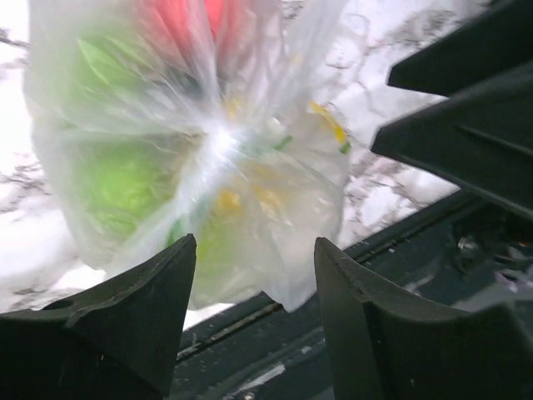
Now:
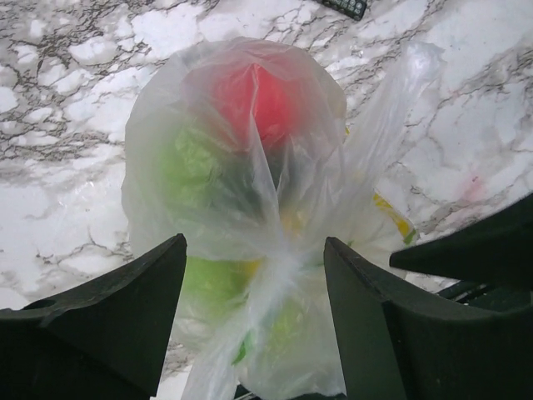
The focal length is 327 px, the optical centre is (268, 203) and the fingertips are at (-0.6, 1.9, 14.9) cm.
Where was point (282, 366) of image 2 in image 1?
[216, 263]
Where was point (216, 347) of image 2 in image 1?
[139, 239]
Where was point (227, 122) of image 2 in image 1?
out of view
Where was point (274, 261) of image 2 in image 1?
[210, 136]
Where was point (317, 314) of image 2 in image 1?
[255, 203]
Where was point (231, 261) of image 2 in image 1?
[161, 134]
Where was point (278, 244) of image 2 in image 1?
[215, 118]
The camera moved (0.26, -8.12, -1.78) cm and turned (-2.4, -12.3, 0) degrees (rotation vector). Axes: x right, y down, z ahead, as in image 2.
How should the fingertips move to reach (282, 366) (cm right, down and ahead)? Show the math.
Same point in image 1: (216, 263)
Lens distortion: small
Without the rotation = (216, 263) rotated by (2.4, 12.3, 0) degrees = (287, 248)
Shift in y = 248 − 366 = -118 px
Pixels from centre = 248 − 203 = 45 px
Depth = (focal length × move down − pixels from centre × move ahead) / shift = (327 × (-8.12) − 45 × (-1.78)) / (-118) = (-2655.24 − (-80.1)) / (-118) = -2575.14 / (-118) = 21.8 cm
Right of the camera = (x − centre x) × depth / focal length = (282 − 268) × 21.8 / 327 = 0.9 cm
Down from the camera = (y − centre y) × depth / focal length = (366 − 203) × 21.8 / 327 = 10.9 cm
Offset = (right, down, depth) − fingertips = (0.9, 10.9, 21.8) − (-0.6, 1.9, 14.9) = (1.5, 9.0, 6.9) cm
Would the fingertips close on that exact spot? no
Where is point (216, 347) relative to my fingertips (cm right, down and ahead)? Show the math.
Same point in image 1: (139, 239)
Lens distortion: small
Without the rotation = (139, 239) rotated by (2.4, 12.3, 0) degrees = (215, 223)
Shift in y = 223 − 347 = -124 px
Pixels from centre = 223 − 203 = 20 px
Depth = (focal length × move down − pixels from centre × move ahead) / shift = (327 × (-8.12) − 20 × (-1.78)) / (-124) = (-2655.24 − (-35.6)) / (-124) = -2619.64 / (-124) = 21.1 cm
Right of the camera = (x − centre x) × depth / focal length = (216 − 268) × 21.1 / 327 = -3.4 cm
Down from the camera = (y − centre y) × depth / focal length = (347 − 203) × 21.1 / 327 = 9.3 cm
Offset = (right, down, depth) − fingertips = (-3.4, 9.3, 21.1) − (-0.6, 1.9, 14.9) = (-2.8, 7.4, 6.2) cm
Would the fingertips close on that exact spot? no
